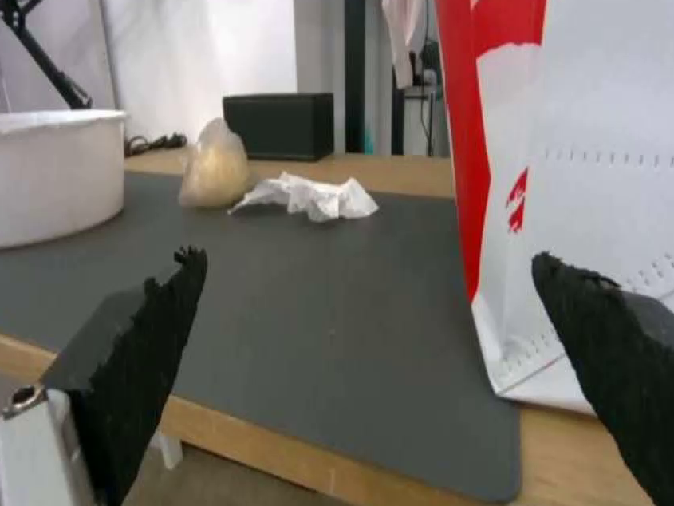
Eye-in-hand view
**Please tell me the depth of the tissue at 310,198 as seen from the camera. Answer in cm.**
Somewhere near 44.0 cm.

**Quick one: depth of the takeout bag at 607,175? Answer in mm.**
Its depth is about 164 mm.

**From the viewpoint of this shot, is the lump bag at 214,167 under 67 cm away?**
Yes

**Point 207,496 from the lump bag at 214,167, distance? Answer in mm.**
Just about 960 mm.

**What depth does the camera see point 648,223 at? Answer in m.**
Approximately 0.160 m.

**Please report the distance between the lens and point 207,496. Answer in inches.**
About 45.9 in from the camera.

